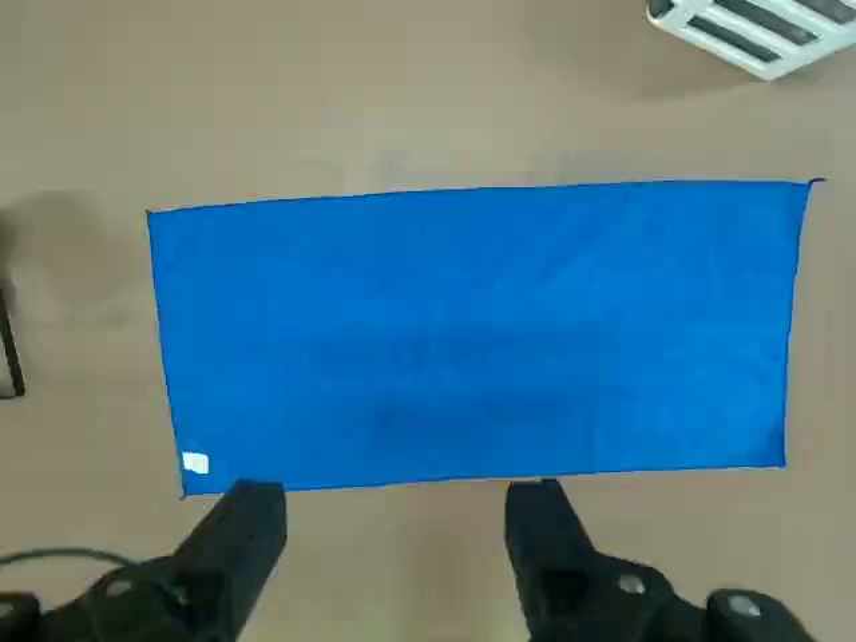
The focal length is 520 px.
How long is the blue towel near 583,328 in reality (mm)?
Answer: 734 millimetres end to end.
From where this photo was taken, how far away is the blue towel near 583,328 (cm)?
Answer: Roughly 59.6 centimetres from the viewpoint.
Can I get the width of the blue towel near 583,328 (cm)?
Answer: The blue towel near 583,328: about 33.8 centimetres.
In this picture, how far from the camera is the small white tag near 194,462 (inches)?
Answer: Around 24.6 inches.
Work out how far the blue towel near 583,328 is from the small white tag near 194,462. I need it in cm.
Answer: Close to 49.1 centimetres.
